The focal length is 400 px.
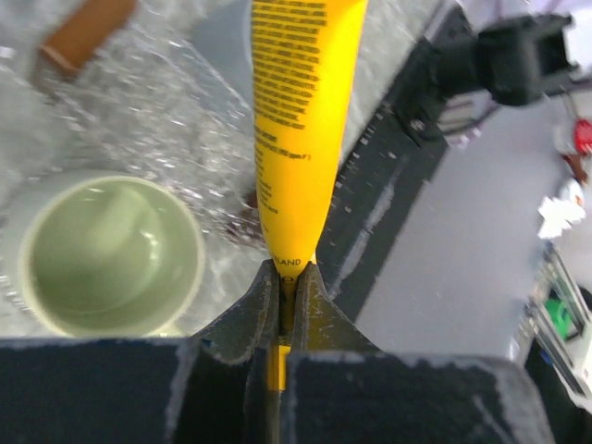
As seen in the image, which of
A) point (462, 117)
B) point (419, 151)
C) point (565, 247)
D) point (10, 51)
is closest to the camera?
point (10, 51)

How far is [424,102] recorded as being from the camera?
0.481m

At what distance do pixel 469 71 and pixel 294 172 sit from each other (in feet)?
1.359

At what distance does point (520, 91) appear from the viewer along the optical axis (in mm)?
395

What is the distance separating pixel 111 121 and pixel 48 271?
0.364ft

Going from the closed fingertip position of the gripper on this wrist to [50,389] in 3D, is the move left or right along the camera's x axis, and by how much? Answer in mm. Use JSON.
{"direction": "left", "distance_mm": 20}

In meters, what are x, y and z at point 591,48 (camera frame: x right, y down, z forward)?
(0.283, -0.166, 0.367)

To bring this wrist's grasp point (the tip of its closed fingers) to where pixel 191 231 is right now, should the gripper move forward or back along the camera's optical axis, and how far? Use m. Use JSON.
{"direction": "forward", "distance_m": 0.090}

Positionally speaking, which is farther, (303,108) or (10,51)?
(10,51)

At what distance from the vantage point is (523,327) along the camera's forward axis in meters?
0.714

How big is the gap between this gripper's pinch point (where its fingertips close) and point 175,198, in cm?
10.8

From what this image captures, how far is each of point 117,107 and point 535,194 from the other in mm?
704

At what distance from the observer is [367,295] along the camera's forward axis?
45.2 cm

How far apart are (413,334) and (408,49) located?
1.172 ft

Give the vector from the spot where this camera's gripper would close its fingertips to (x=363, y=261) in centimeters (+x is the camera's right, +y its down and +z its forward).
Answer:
(7.7, 2.6, 29.5)

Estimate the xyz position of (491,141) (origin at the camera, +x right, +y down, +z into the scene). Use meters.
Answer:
(0.302, -0.125, 0.602)

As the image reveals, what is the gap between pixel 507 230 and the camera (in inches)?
25.69

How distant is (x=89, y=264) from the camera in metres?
0.278

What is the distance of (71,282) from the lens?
0.268 m

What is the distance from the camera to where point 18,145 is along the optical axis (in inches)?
10.18

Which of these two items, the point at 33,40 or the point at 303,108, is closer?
the point at 303,108

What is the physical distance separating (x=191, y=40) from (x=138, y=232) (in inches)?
6.21

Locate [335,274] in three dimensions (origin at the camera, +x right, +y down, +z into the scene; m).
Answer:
(0.042, 0.056, 0.423)

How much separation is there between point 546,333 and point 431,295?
1.304ft

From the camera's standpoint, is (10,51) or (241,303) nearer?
(241,303)

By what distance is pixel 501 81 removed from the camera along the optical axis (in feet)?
1.319

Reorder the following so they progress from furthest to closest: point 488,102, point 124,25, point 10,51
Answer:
point 488,102 → point 10,51 → point 124,25
